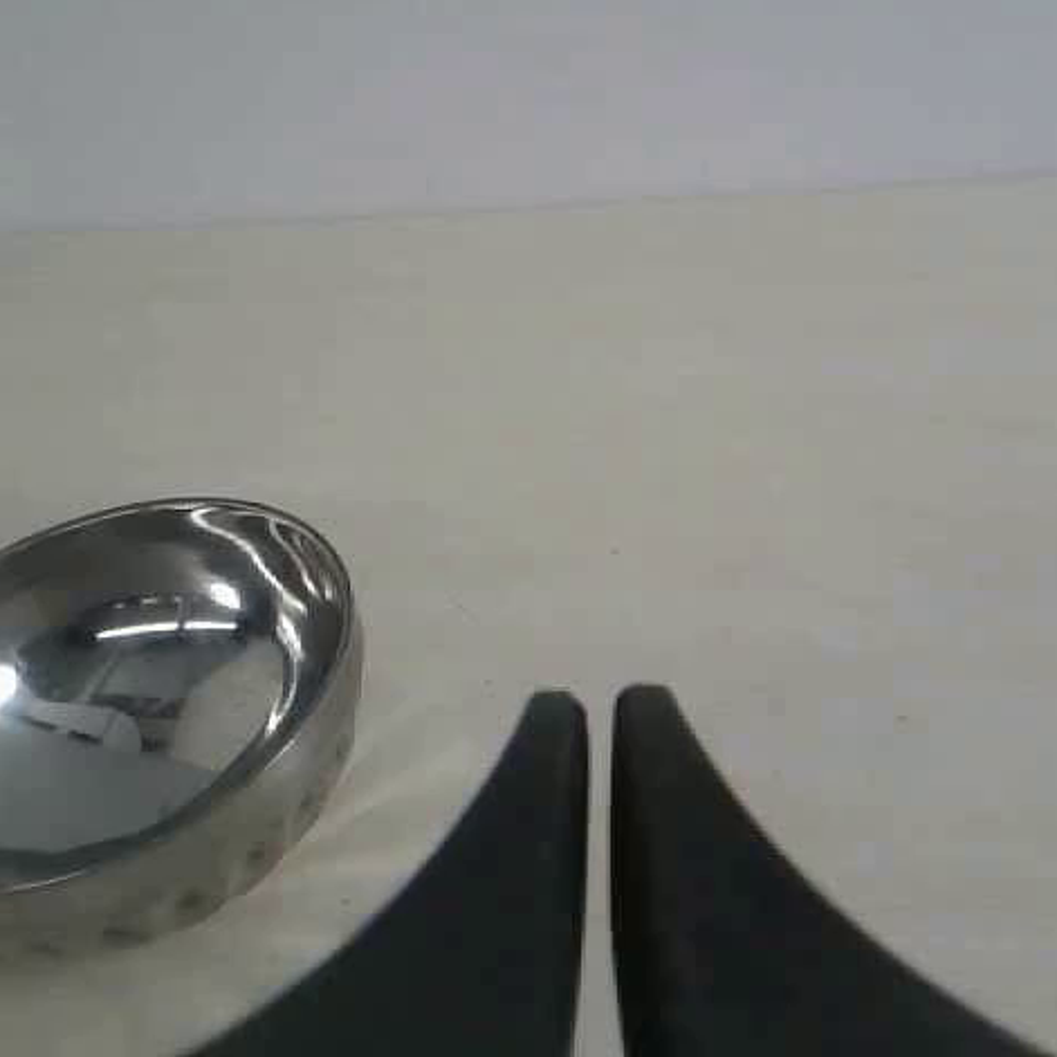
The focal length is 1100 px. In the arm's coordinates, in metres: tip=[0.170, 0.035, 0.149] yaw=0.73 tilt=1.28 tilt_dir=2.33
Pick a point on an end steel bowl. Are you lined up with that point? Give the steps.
End steel bowl: pixel (111, 710)
Going straight down, the gripper lands: below the image
Offset right in the image ≈ -0.168 m
Offset up in the image ≈ 0.159 m
Image right, in the arm's axes = (cos(yaw), sin(yaw)) = (cos(0.73), sin(0.73)) = (0.745, 0.667)
Image up, in the arm's axes = (-sin(yaw), cos(yaw)) = (-0.667, 0.745)
Move = offset right × image right + offset up × image up = -0.168 × (0.745, 0.667) + 0.159 × (-0.667, 0.745) = (-0.231, 0.006) m
Target = tip + move = (0.170, 0.035) + (-0.231, 0.006) = (-0.061, 0.041) m
Length of the move = √((-0.231)² + 0.006²) = 0.231 m
Lined up (within 0.02 m)? 0.231 ≥ 0.02, so no
